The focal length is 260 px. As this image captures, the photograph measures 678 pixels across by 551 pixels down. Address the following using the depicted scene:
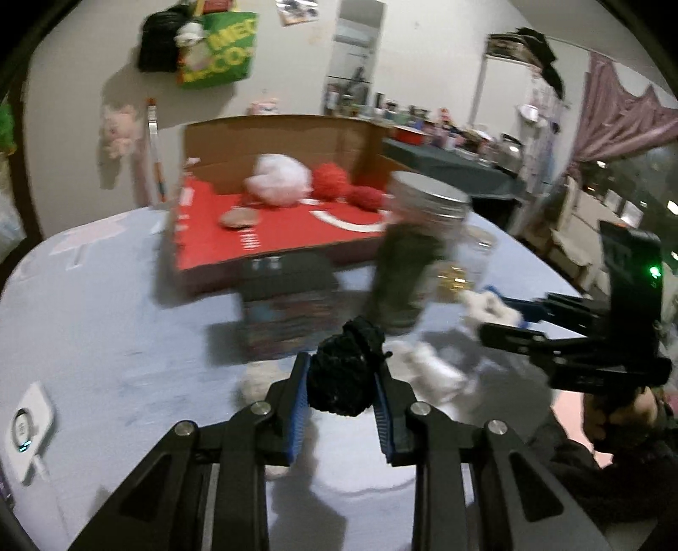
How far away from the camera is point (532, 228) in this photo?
2.119 metres

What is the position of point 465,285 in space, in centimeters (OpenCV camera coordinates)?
(13.5, -0.9, 25.7)

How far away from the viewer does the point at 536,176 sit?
1.673 m

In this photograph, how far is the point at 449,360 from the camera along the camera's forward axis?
20.8cm

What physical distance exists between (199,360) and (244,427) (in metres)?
0.132

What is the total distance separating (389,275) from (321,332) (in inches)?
2.60

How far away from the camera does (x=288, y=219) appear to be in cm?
34.8

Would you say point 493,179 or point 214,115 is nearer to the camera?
point 214,115

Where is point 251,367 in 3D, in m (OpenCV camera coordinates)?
(-0.057, 0.047, 0.157)

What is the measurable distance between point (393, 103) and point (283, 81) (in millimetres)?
581

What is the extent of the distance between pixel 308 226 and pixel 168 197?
1217mm

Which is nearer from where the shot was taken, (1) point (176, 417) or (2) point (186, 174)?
(1) point (176, 417)

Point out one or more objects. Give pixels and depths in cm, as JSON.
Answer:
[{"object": "black knitted ball", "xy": [339, 377], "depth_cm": 9.6}]

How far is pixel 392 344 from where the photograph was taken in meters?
0.210

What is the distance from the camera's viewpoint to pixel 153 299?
0.678 ft

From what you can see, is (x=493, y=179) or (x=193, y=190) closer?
(x=193, y=190)

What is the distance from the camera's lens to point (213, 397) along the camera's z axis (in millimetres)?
154

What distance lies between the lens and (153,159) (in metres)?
0.897
